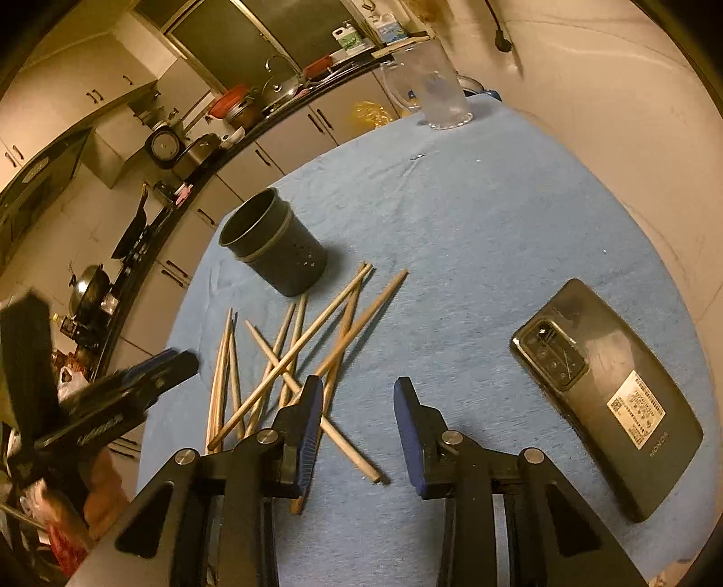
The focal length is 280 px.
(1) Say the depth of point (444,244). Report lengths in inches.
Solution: 9.4
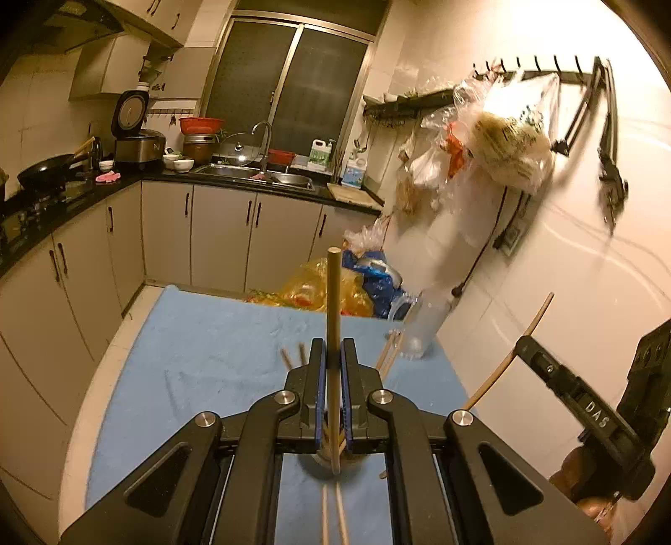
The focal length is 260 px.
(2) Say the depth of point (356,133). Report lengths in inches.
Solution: 64.0
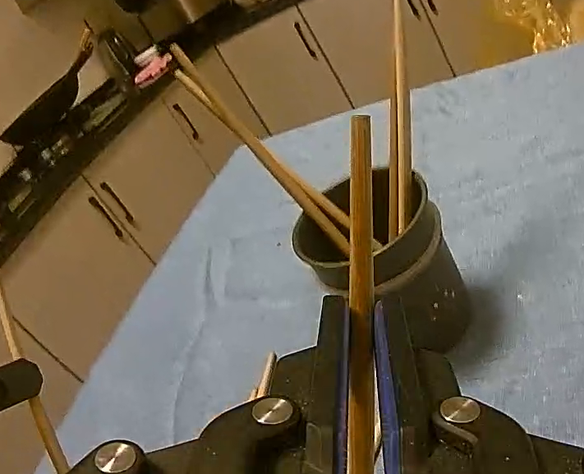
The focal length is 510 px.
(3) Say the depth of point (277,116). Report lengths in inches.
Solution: 70.7
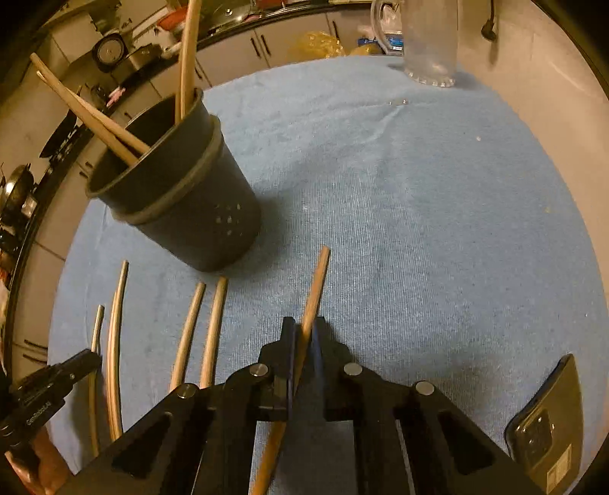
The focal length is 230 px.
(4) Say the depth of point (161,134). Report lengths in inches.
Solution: 4.5
